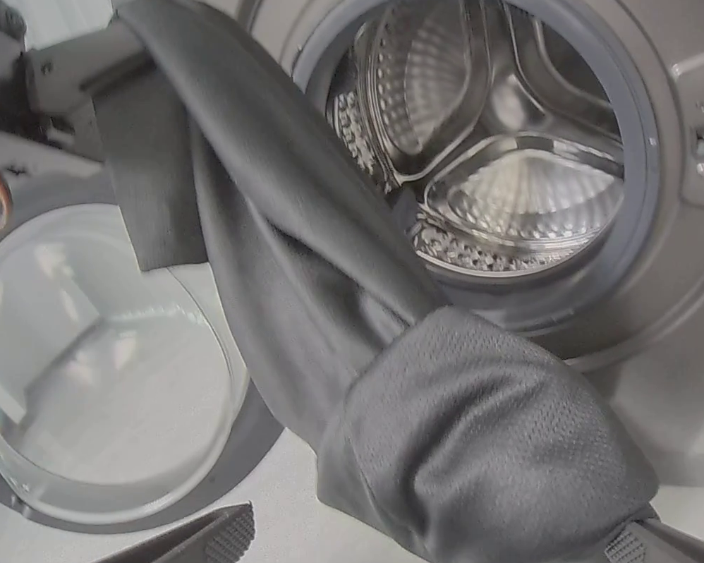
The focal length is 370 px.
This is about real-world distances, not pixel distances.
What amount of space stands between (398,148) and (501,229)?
0.231 m

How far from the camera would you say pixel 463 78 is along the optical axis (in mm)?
485

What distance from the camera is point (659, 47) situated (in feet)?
0.488

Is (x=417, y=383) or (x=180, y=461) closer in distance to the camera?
(x=417, y=383)

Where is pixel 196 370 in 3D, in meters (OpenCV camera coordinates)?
(-0.174, 0.094, 0.390)

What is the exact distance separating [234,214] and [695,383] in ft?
1.266

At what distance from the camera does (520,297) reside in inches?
13.36

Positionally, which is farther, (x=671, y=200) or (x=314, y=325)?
(x=671, y=200)

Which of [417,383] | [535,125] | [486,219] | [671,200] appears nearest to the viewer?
[417,383]

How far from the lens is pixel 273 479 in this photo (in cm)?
70.9

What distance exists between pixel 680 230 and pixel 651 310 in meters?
0.076

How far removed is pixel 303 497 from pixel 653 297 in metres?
0.674

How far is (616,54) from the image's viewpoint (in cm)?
16.4

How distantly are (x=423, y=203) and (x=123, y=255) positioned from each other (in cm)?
49.4

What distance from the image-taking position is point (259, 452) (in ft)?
1.412

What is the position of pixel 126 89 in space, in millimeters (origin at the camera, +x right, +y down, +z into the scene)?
(-92, -78, 131)

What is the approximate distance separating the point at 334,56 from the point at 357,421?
0.299m

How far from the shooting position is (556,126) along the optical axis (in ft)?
1.479

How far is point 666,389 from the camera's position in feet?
0.848

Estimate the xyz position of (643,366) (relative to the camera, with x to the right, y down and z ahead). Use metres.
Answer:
(0.264, 0.073, 0.262)

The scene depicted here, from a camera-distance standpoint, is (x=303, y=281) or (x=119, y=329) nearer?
(x=303, y=281)

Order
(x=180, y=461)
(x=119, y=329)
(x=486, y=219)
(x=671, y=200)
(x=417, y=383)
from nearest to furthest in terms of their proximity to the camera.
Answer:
(x=417, y=383) < (x=671, y=200) < (x=119, y=329) < (x=180, y=461) < (x=486, y=219)

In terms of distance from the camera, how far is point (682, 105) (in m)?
0.157
